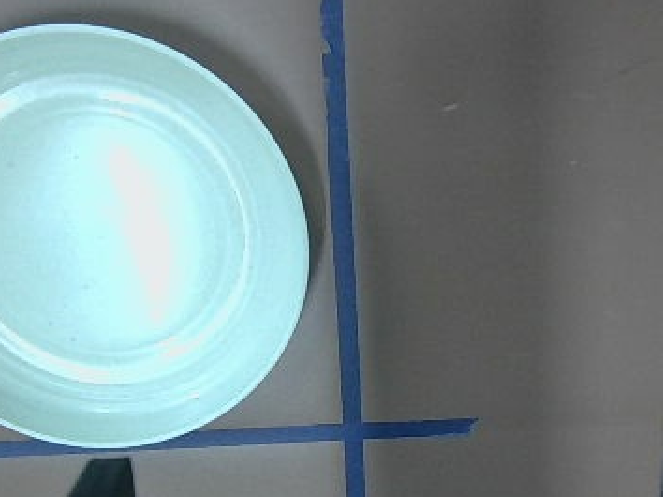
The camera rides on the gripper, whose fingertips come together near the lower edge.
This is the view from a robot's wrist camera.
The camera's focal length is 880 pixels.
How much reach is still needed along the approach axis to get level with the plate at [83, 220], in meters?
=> 0.248 meters
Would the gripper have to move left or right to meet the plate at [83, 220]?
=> left
